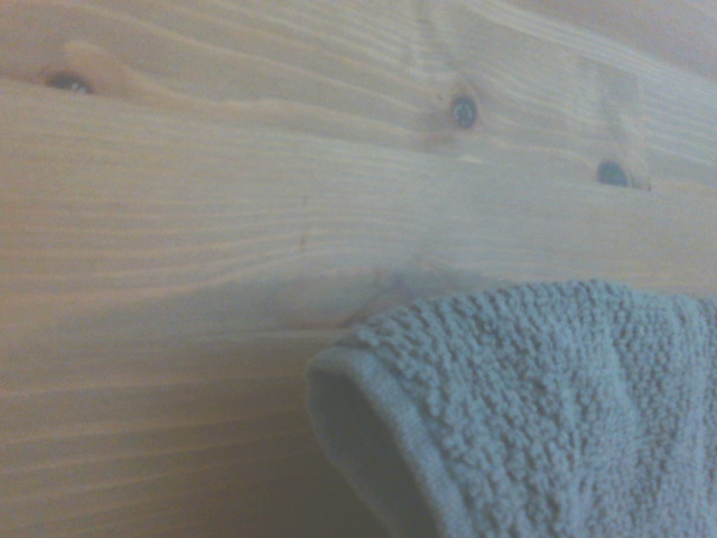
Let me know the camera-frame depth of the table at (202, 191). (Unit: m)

about 0.14 meters

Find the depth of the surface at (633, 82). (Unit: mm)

about 271 millimeters

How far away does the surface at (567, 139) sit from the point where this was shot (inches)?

about 9 inches

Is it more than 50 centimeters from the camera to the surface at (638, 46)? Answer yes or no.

no

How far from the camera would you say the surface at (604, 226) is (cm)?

about 24 centimeters

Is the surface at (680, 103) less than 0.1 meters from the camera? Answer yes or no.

no

